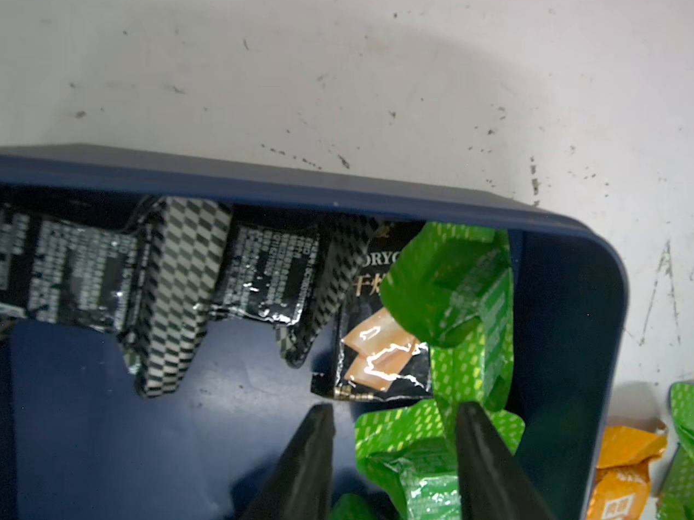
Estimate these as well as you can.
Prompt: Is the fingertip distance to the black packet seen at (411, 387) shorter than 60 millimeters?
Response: yes

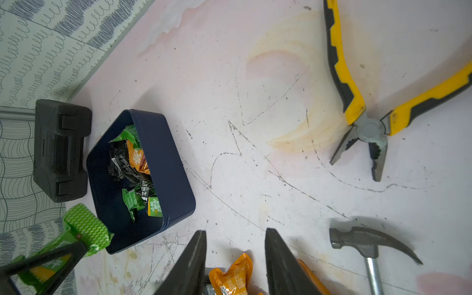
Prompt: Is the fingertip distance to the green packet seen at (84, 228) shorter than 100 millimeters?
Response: no

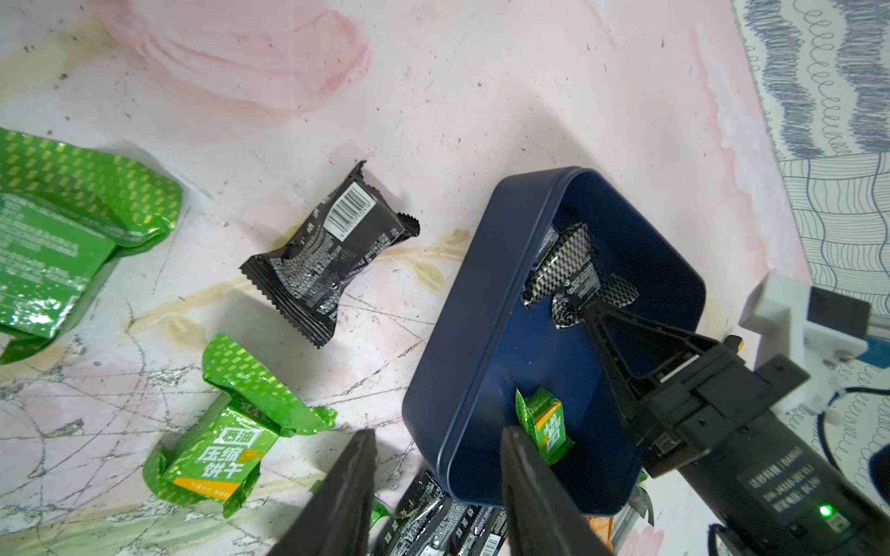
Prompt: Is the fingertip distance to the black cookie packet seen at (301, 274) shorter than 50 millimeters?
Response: no

